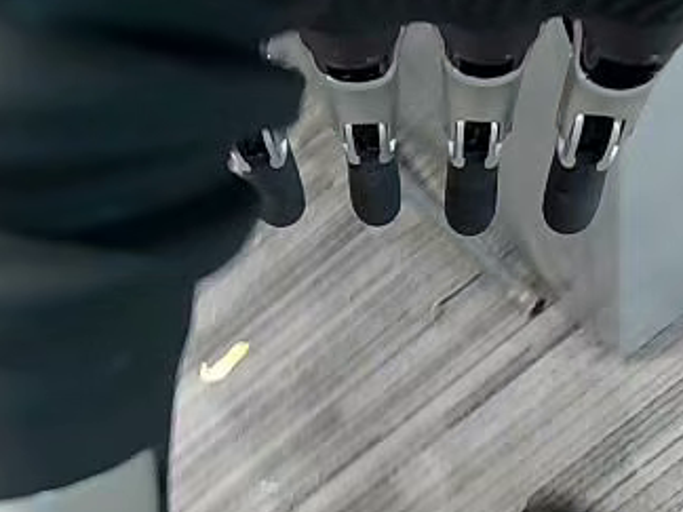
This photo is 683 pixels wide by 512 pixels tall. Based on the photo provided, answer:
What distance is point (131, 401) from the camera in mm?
64

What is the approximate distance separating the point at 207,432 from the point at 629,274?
1.558 feet

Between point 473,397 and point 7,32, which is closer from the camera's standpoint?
point 7,32

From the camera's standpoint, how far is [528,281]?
64.3cm

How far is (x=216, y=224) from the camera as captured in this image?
6.7 centimetres

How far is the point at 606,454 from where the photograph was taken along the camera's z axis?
0.551m

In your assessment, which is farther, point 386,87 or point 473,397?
point 473,397

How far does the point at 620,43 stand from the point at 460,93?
0.040 metres

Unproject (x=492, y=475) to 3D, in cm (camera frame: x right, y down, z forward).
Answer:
(13.8, 20.0, 58.2)

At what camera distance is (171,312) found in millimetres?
65

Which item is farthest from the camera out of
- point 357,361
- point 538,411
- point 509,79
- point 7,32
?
point 357,361

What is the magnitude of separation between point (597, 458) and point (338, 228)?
375 mm

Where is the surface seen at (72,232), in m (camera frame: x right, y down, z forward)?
(-0.020, -0.001, 0.056)

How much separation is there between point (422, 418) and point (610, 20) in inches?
22.33

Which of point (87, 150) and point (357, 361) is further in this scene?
point (357, 361)

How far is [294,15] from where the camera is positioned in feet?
0.230

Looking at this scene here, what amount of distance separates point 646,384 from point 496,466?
0.506ft

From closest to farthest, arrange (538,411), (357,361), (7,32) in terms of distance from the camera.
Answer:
(7,32) → (538,411) → (357,361)

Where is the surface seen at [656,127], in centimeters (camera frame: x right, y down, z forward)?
(15.3, -6.2, 32.6)

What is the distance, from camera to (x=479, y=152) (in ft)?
0.546

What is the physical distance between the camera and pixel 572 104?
145 millimetres

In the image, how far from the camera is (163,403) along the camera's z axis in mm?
68

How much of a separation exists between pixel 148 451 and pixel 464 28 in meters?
0.068
